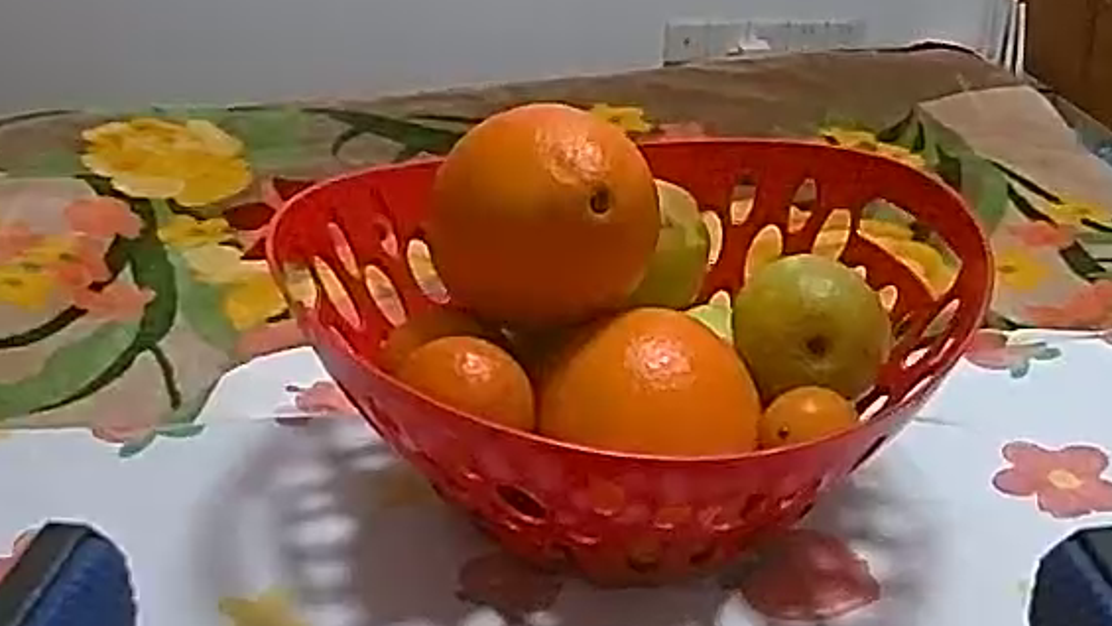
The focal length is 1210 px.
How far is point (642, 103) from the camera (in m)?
1.543
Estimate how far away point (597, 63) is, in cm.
235.8
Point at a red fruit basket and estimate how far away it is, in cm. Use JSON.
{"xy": [613, 516], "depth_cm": 32.9}
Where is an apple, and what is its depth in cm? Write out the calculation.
Pixel: (809, 321)
Opposite edges: (735, 327), (888, 327)
Apparent span = 888 - 735 = 153 px
True span: about 5.1 cm
Distance = focal length * true span / apparent span = 1210 * 5.1 / 153 = 40.3 cm
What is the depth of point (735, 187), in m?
0.501
